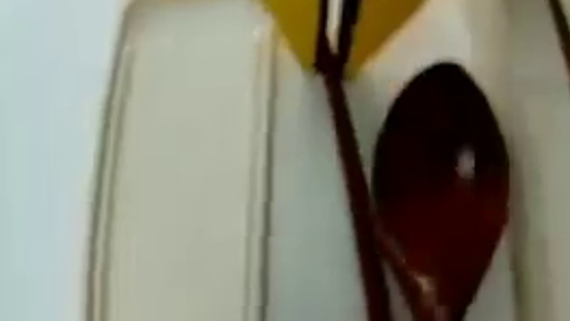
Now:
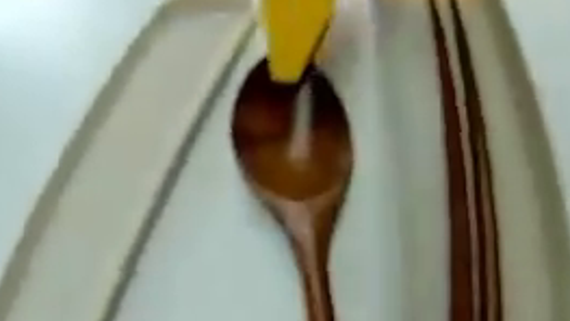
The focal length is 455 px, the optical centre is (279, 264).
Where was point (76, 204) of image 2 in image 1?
[116, 303]
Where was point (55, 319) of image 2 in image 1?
out of view
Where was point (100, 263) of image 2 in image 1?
out of view
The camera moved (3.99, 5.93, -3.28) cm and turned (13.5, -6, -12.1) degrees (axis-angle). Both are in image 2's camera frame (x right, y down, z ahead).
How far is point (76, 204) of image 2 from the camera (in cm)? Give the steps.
Match in image 1: (116, 303)
Lens distortion: too large to triangulate
Depth by eye ~ 17.1 cm
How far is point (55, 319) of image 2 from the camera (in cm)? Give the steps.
Match in image 1: out of view, so can't triangulate
Depth by eye ~ 15.4 cm
